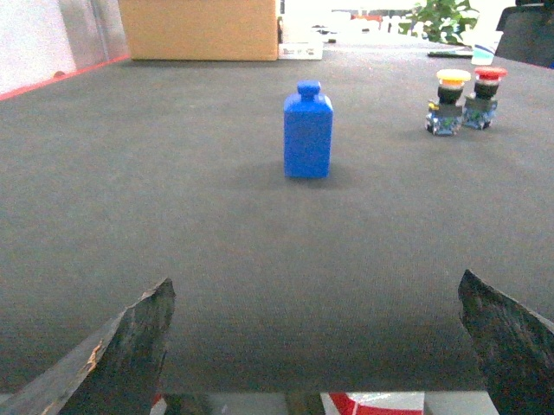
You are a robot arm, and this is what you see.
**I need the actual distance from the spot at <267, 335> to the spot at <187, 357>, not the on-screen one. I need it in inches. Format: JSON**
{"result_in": 1.9}

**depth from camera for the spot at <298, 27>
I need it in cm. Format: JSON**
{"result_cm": 107.8}

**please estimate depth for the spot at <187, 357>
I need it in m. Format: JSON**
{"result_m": 0.206}

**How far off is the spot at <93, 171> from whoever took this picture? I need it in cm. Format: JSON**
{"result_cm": 37.8}

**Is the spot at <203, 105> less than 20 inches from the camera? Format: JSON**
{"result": false}

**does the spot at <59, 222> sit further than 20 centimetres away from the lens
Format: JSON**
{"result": true}

